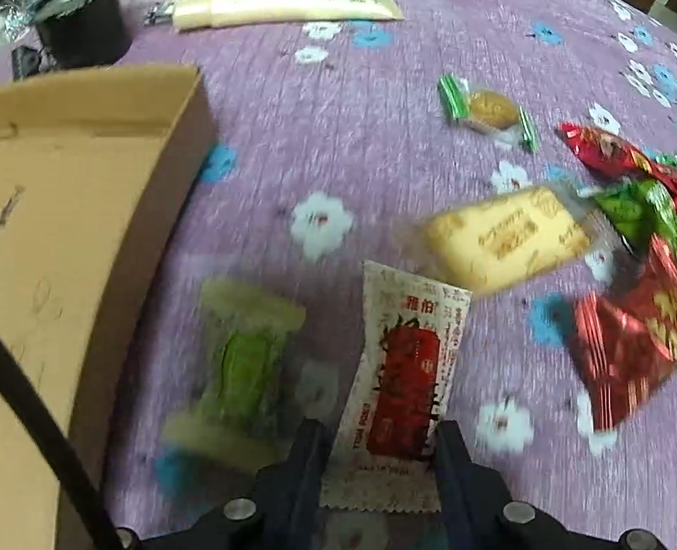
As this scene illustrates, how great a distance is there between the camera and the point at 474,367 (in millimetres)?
131

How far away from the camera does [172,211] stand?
139 millimetres

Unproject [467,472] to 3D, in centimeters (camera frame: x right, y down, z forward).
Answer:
(3.0, 4.7, 8.7)

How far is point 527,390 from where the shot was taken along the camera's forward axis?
0.421 ft

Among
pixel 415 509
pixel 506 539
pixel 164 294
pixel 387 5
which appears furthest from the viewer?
pixel 387 5

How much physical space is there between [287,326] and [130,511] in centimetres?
8.2

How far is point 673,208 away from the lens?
0.14 metres

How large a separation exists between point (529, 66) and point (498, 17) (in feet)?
0.22

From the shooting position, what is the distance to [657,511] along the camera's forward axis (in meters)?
0.10

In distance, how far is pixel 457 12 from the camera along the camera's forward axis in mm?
244

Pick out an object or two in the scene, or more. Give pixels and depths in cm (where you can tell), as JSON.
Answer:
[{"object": "black pot", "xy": [85, 25]}, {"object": "red label", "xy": [405, 382], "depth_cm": 11.3}, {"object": "yellow biscuit pack", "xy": [506, 238], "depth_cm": 14.6}, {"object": "cream tube", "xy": [281, 3], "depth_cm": 21.3}, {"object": "green wrapped snack", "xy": [240, 373], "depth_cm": 11.2}]

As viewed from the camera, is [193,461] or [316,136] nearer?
[193,461]

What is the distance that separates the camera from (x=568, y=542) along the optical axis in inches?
2.24

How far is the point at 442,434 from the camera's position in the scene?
10.5 centimetres

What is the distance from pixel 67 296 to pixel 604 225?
0.23 meters

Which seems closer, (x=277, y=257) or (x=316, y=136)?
(x=277, y=257)

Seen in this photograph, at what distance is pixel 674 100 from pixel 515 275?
0.28 metres

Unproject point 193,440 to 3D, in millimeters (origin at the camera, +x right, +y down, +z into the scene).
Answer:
(-47, 51, 118)
